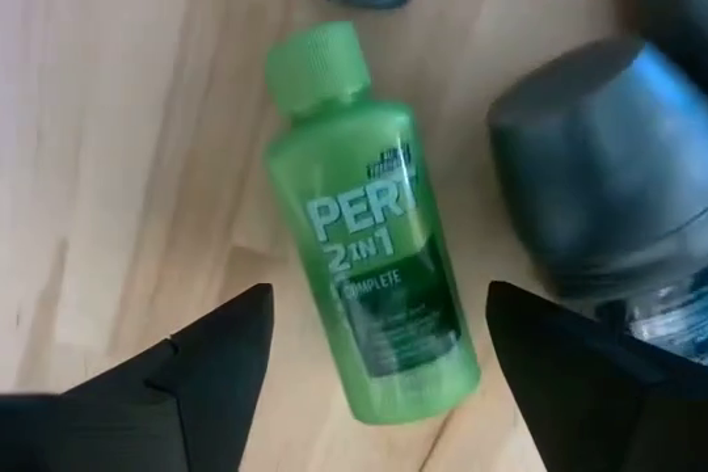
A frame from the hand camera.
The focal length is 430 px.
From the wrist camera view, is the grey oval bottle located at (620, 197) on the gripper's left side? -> no
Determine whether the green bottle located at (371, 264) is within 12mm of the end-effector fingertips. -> no
